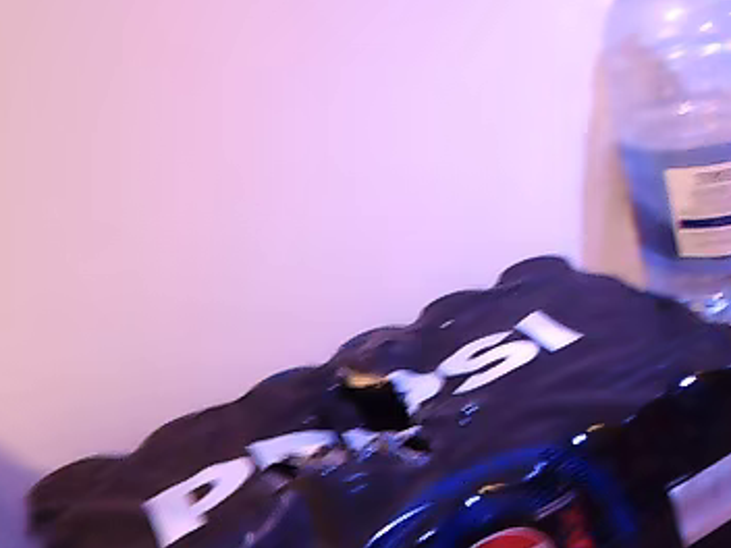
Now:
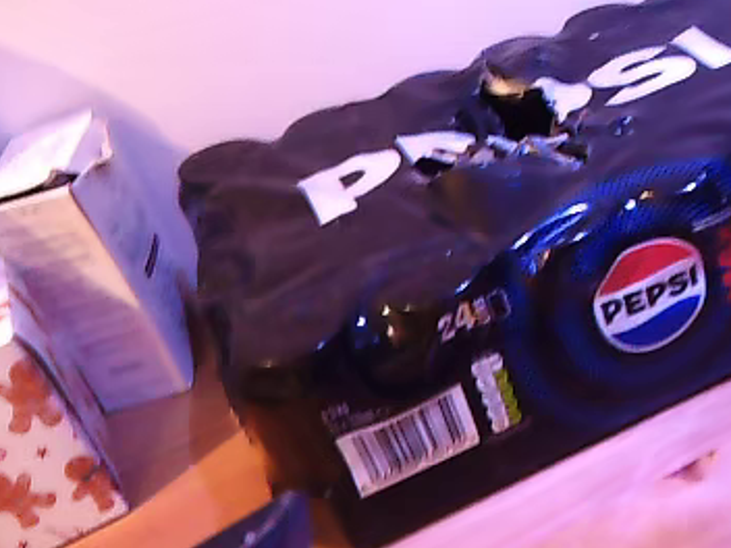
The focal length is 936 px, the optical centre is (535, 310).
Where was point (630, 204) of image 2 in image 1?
[471, 499]
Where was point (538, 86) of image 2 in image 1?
[391, 378]
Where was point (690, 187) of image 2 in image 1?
[531, 475]
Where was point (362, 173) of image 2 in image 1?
[212, 485]
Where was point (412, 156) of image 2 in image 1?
[263, 463]
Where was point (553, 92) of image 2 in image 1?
[405, 383]
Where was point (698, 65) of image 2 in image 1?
[540, 348]
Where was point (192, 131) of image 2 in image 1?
[48, 451]
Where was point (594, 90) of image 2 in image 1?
[444, 378]
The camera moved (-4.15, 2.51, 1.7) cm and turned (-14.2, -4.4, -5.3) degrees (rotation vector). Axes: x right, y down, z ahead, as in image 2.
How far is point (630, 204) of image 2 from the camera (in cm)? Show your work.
In image 1: (471, 499)
Lens distortion: small
Without the rotation = (471, 499) rotated by (14.2, 4.4, 5.3) degrees = (538, 261)
Parallax in x = 538 - 630 = -92 px
Pixels from centre = 538 - 535 = 3 px
Depth = (focal length * move right - pixels from centre * move ahead) / parallax = (936 * (-4.15) - 3 * 1.7) / (-92) = (-3884.4 - 5.1) / (-92) = -3889.5 / (-92) = 42.3 cm
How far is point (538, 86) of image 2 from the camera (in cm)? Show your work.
In image 1: (391, 378)
Lens distortion: small
Without the rotation = (391, 378) rotated by (14.2, 4.4, 5.3) degrees = (468, 134)
Parallax in x = 468 - 538 = -70 px
Pixels from centre = 468 - 535 = -67 px
Depth = (focal length * move right - pixels from centre * move ahead) / parallax = (936 * (-4.15) - (-67) * 1.7) / (-70) = (-3884.4 - (-113.9)) / (-70) = -3770.5 / (-70) = 53.9 cm
